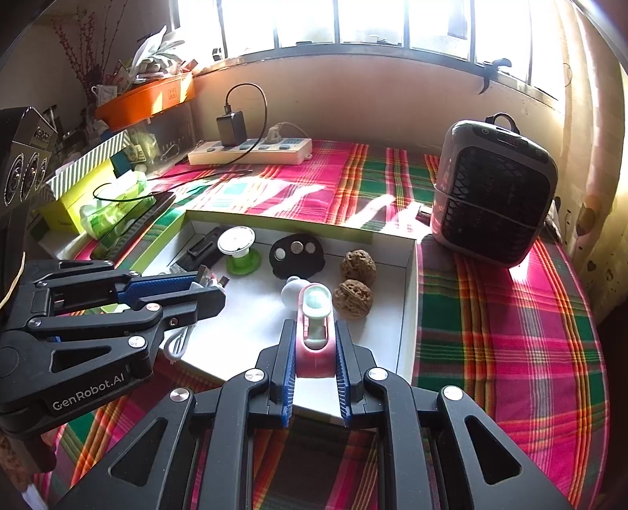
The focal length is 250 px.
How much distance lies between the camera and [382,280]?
0.668ft

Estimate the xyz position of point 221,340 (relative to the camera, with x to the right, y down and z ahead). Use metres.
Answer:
(-0.071, 0.065, 0.171)

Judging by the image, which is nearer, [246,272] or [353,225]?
[246,272]

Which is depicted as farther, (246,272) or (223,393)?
(246,272)

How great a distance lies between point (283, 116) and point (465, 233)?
473mm

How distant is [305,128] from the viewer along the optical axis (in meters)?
0.505

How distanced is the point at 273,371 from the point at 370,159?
0.401 meters

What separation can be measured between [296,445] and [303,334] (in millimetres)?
81

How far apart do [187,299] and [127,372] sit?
5.6cm

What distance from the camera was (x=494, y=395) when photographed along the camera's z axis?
0.399 ft

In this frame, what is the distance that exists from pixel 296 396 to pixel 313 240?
0.414ft

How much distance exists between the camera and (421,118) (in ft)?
1.351

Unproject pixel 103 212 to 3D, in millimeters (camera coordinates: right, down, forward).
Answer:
(-333, -72, 281)

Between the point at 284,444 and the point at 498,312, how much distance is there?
0.204 meters

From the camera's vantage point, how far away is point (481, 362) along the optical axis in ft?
0.467

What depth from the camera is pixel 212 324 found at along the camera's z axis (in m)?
0.182

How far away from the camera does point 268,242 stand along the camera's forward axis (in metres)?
0.242

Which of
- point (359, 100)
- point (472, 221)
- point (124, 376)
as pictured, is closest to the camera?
point (124, 376)

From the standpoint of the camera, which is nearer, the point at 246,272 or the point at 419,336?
the point at 419,336

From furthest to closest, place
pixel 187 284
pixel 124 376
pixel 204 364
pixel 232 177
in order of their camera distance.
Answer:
pixel 232 177
pixel 204 364
pixel 187 284
pixel 124 376

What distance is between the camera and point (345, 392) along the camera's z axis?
0.235 ft

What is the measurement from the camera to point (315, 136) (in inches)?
20.06

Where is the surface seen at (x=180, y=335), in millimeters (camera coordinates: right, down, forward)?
(-79, 47, 125)
